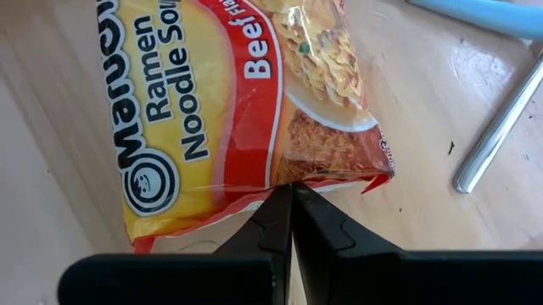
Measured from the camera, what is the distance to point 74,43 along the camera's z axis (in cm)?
13.1

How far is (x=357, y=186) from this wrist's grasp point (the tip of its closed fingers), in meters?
0.039

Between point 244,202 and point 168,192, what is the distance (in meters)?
0.026

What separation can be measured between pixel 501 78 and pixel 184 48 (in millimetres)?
166

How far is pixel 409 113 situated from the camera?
14.2 cm

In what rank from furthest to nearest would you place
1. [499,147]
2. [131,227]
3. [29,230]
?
[499,147]
[29,230]
[131,227]

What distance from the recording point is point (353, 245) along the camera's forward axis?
6.2 cm

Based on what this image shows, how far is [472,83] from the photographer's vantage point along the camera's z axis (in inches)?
5.84

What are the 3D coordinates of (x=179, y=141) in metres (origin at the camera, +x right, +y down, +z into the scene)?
(-0.030, -0.004, 0.090)

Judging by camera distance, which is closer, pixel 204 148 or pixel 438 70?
pixel 204 148

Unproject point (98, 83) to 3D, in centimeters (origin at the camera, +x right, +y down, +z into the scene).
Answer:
(-8.1, -3.2, 12.9)

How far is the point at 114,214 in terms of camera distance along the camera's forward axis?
0.396 feet

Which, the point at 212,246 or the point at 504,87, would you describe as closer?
the point at 212,246

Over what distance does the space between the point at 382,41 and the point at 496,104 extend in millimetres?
71

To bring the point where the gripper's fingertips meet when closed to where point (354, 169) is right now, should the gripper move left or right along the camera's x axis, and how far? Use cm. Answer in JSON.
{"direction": "right", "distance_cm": 1.9}

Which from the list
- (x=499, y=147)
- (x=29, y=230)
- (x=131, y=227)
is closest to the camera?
(x=131, y=227)

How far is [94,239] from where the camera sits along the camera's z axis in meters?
0.118

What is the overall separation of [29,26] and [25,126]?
0.161 ft

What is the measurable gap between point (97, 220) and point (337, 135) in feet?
0.353

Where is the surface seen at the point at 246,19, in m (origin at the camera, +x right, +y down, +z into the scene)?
(-0.008, -0.046, 0.095)

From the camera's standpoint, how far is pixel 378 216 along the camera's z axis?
0.433 feet

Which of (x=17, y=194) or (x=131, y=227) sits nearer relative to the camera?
(x=131, y=227)

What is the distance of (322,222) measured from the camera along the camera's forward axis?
0.075m

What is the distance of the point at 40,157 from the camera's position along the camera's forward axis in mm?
122

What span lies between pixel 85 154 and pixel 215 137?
0.240 ft

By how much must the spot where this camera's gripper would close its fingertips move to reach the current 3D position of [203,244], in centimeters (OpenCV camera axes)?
(-4.0, 2.2, 1.1)

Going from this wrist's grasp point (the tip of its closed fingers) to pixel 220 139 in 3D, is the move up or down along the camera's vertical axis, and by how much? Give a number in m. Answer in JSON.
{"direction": "up", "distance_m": 0.023}
